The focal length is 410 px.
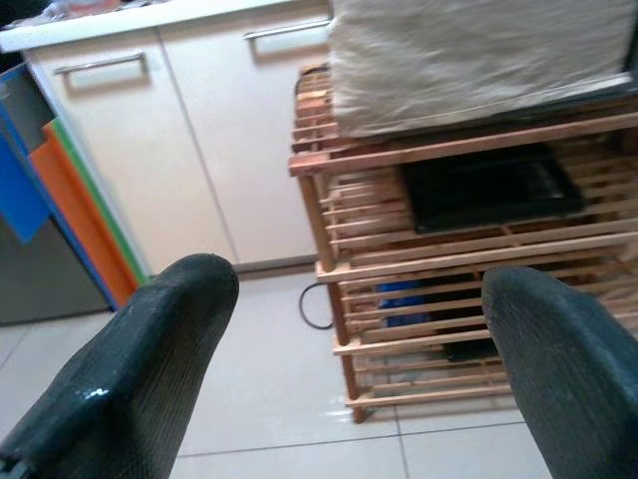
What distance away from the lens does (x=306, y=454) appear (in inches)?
33.28

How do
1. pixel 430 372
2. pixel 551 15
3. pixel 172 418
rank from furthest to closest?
1. pixel 430 372
2. pixel 551 15
3. pixel 172 418

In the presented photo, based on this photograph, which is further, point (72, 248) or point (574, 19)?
point (72, 248)

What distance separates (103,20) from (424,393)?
1035 mm

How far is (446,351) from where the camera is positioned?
35.48 inches

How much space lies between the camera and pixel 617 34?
0.42 m

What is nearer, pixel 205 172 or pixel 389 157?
pixel 389 157

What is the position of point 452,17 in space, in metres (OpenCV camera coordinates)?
(0.130, -0.226, 0.405)

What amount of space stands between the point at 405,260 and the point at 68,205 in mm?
846

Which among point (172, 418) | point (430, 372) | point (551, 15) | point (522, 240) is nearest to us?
point (172, 418)

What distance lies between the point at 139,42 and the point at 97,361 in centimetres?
97.8

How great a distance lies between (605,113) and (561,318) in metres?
0.52

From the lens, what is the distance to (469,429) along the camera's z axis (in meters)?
0.84

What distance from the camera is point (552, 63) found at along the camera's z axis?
0.43 meters

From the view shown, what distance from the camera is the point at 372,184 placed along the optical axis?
0.84m

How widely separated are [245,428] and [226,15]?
0.89 metres

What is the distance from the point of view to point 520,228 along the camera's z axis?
641 mm

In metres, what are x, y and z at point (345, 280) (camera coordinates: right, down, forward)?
(0.035, 0.061, 0.638)

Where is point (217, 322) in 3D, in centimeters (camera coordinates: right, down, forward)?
(-2.4, 1.9, 9.4)

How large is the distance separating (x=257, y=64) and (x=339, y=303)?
55.2 cm

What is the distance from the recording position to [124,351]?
0.06 meters

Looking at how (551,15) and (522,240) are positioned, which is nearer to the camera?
(551,15)

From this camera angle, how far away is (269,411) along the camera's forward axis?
3.024ft
